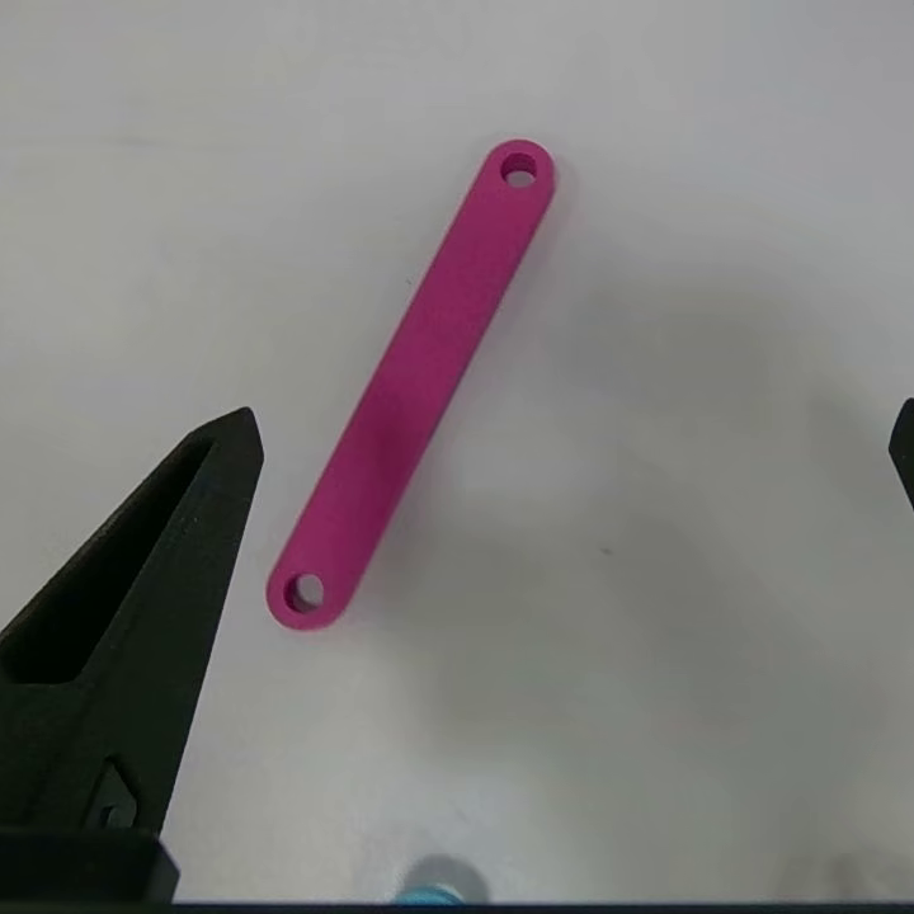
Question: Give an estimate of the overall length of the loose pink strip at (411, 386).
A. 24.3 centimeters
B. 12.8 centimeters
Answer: B

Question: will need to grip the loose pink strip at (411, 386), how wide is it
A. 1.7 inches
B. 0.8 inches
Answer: B

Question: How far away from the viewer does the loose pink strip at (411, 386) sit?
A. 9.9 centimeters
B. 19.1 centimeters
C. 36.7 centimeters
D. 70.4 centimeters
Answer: B

